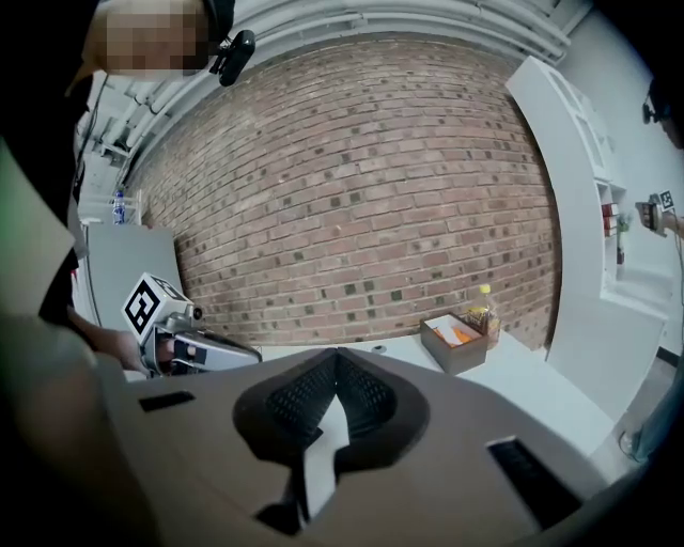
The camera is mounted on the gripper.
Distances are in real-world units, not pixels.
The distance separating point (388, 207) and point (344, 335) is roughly 556 mm.
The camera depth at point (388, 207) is 579 mm.
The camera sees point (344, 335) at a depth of 668 mm.
